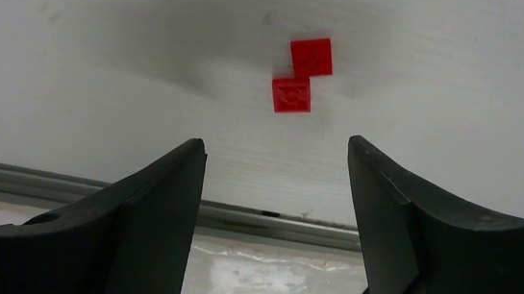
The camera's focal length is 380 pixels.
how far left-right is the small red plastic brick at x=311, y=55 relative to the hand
1.4 centimetres to the right.
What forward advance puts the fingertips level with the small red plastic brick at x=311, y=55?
2.9 centimetres from the fingertips.
